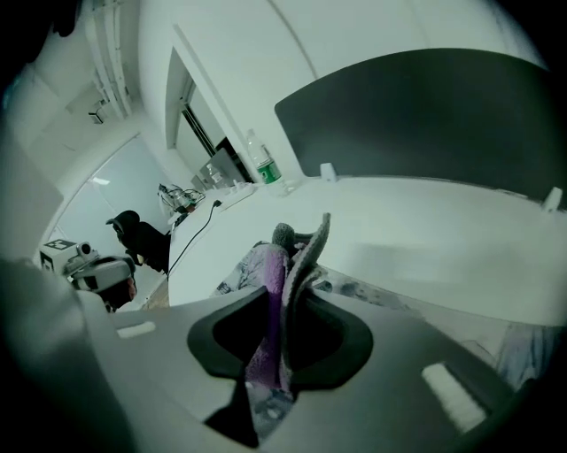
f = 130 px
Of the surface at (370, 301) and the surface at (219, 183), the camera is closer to the surface at (370, 301).
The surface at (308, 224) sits 11.3 inches from the camera.
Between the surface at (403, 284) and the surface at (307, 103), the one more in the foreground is the surface at (403, 284).
